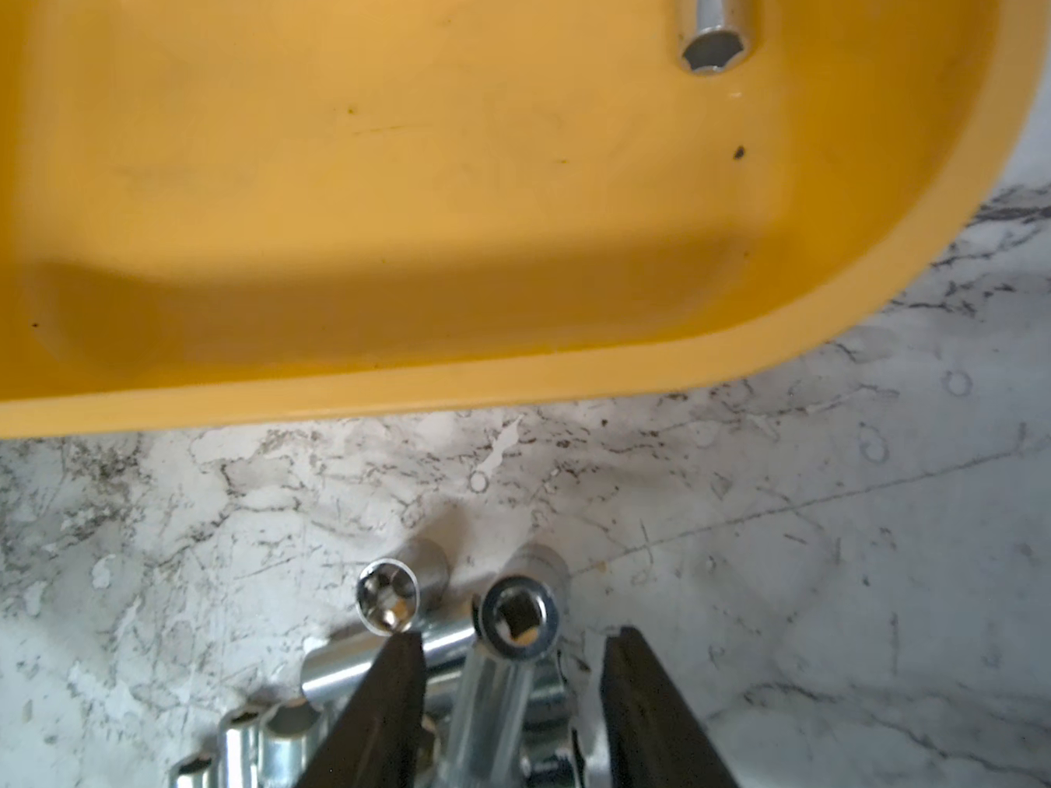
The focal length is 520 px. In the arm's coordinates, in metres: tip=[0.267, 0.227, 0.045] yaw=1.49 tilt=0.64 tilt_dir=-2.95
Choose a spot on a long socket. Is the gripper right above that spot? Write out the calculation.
Long socket: at (513, 631)
Going straight down, the gripper lands at: (527, 648)
Gap right in the picture ≈ -0.003 m
Gap up in the picture ≈ 0.003 m
Picture right, in the arm's axes = (cos(yaw), sin(yaw)) = (cos(1.49), sin(1.49)) = (0.081, 0.997)
Picture up, in the arm's axes = (-sin(yaw), cos(yaw)) = (-0.997, 0.081)
Move = gap right * picture right + gap up * picture up = -0.003 * (0.081, 0.997) + 0.003 * (-0.997, 0.081) = (-0.003, -0.003) m
Goal = tip + move = (0.267, 0.227) + (-0.003, -0.003) = (0.264, 0.224) m
Distance to move = sqrt((-0.003)^2 + (-0.003)^2) = 0.004 m
Lined up (within 0.02 m)? 0.004 < 0.02, so yes
